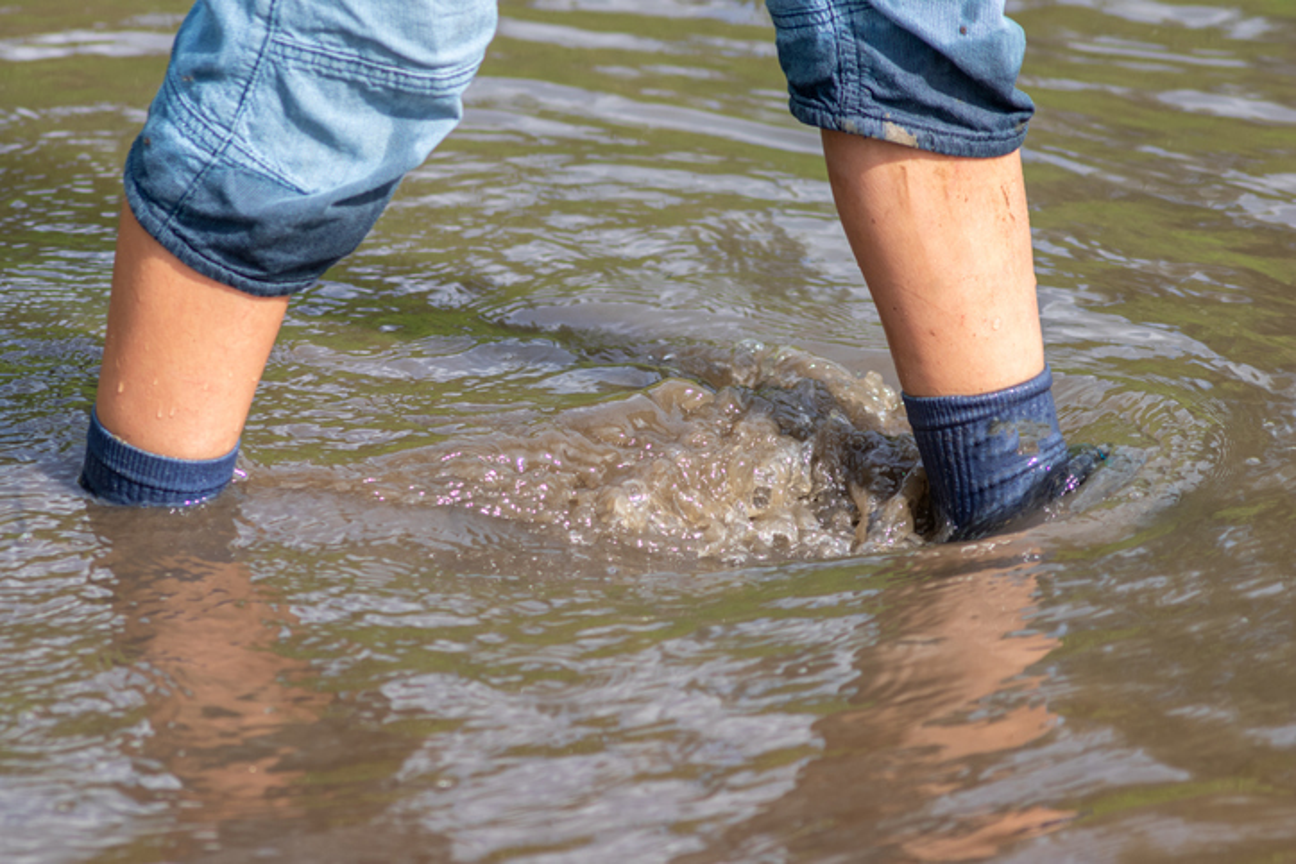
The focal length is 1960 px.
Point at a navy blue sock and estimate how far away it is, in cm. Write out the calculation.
Pixel: (992, 455)
Edge pixels: (922, 462), (1098, 451)
Apparent size = √((1098 − 922)² + (462 − 451)²) = 176 px
Physical size ≈ 9.5 cm
Distance = focal length × physical size / apparent size = 1960 × 9.5 / 176 = 105.8 cm
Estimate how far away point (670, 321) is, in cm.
137.4
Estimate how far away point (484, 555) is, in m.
1.030
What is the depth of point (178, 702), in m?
0.878
